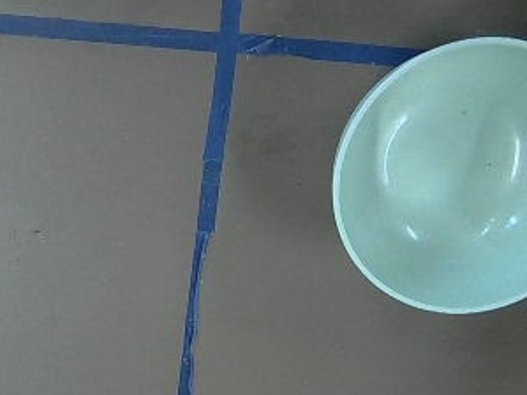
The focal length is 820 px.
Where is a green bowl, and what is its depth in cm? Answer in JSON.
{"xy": [475, 164], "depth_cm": 43.9}
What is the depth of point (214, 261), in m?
0.46
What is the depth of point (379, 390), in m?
0.49
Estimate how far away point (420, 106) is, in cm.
42.8
